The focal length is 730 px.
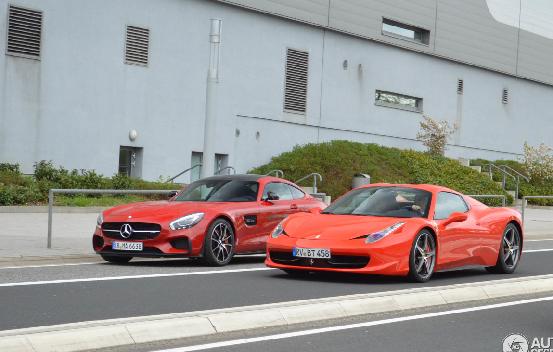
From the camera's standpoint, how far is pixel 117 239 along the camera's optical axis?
10.5 meters

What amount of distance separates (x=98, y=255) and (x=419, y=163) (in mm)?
19960

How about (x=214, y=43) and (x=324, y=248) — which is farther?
(x=214, y=43)

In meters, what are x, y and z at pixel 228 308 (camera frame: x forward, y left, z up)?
(6.53, 0.43, -1.19)

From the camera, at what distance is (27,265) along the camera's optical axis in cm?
1015

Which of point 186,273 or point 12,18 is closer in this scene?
point 186,273

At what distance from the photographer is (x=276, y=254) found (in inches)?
372

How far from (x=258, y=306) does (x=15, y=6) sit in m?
16.8

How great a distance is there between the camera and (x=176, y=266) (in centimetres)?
1074

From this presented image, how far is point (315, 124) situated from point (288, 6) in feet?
15.6

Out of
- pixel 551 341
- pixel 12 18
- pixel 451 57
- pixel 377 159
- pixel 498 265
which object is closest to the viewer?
pixel 551 341

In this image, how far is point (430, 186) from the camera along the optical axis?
34.5 ft

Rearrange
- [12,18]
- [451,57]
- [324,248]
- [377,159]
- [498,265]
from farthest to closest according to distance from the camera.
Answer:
[451,57] > [377,159] > [12,18] > [498,265] > [324,248]

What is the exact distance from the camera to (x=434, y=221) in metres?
9.75

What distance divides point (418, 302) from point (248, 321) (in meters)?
2.20

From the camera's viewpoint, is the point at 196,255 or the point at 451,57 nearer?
the point at 196,255

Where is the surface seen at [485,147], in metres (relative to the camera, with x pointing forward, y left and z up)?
(37.60, -10.78, 1.49)

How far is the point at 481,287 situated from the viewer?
841cm

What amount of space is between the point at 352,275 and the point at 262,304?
3.11 meters

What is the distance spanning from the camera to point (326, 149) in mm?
27635

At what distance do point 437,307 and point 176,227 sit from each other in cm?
423

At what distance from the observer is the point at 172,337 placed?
5.60 meters

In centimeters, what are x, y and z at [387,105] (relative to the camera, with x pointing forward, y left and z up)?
(3215, -491, 310)
